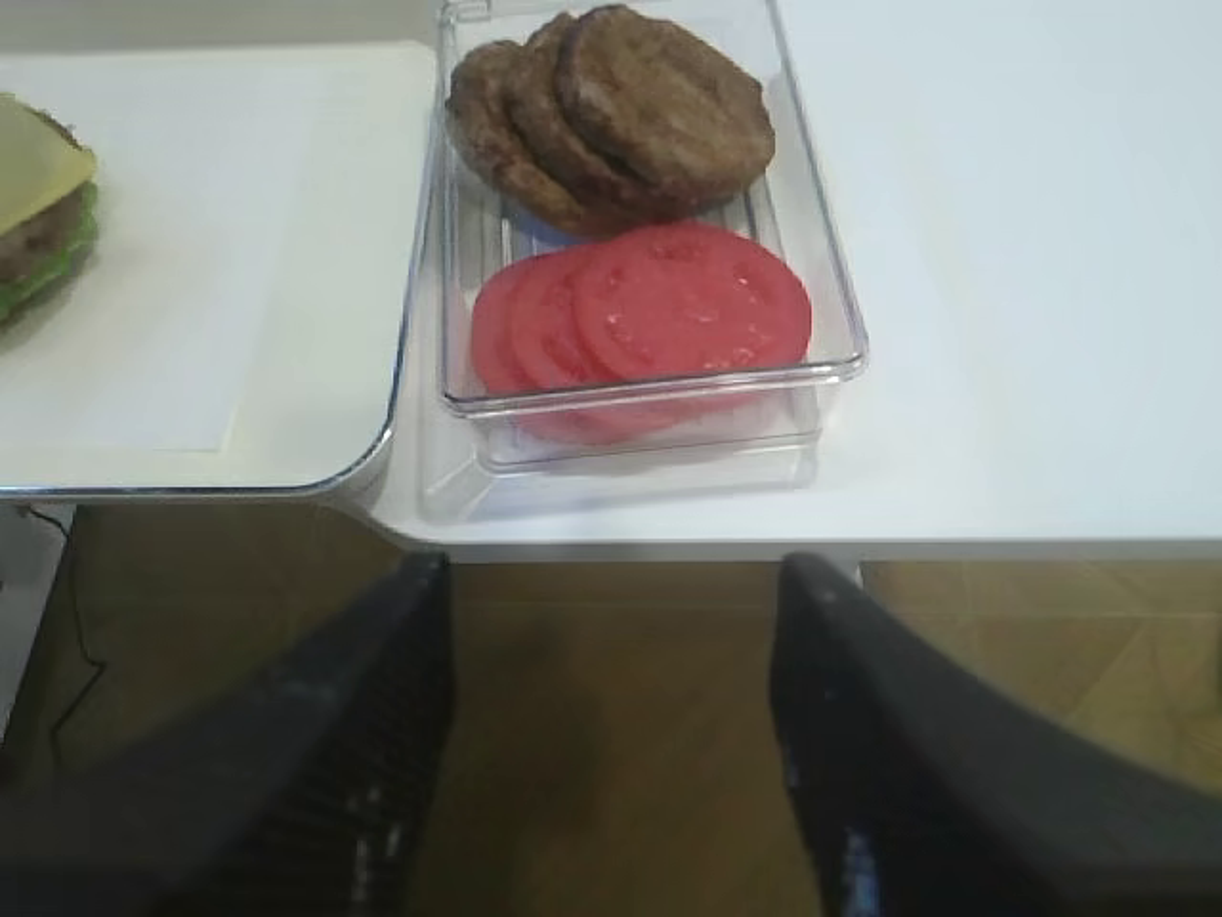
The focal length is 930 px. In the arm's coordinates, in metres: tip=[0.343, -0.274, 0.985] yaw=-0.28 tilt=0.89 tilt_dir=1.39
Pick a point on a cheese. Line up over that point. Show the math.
Cheese: pixel (44, 167)
Where the gripper would land: (680, 796)
Gap right in the image ≈ -0.225 m
Gap up in the image ≈ 0.216 m
Image right, in the arm's axes = (cos(yaw), sin(yaw)) = (cos(-0.28), sin(-0.28)) = (0.961, -0.276)
Image up, in the arm's axes = (-sin(yaw), cos(yaw)) = (0.276, 0.961)
Move = gap right × image right + gap up × image up = -0.225 × (0.961, -0.276) + 0.216 × (0.276, 0.961) = (-0.157, 0.270) m
New position = tip + move = (0.343, -0.274) + (-0.157, 0.270) = (0.186, -0.004) m
Length of the move = √((-0.157)² + 0.270²) = 0.312 m
Lined up already (within 0.02 m)? 0.312 ≥ 0.02, so no
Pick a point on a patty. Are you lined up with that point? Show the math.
Patty: pixel (646, 94)
Where the gripper would land: (680, 796)
Gap right in the image ≈ -0.002 m
Gap up in the image ≈ 0.237 m
Image right, in the arm's axes = (cos(yaw), sin(yaw)) = (cos(-0.28), sin(-0.28)) = (0.961, -0.276)
Image up, in the arm's axes = (-sin(yaw), cos(yaw)) = (0.276, 0.961)
Move = gap right × image right + gap up × image up = -0.002 × (0.961, -0.276) + 0.237 × (0.276, 0.961) = (0.063, 0.228) m
New position = tip + move = (0.343, -0.274) + (0.063, 0.228) = (0.406, -0.046) m
Length of the move = √(0.063² + 0.228²) = 0.237 m
Lined up (within 0.02 m)? 0.237 ≥ 0.02, so no
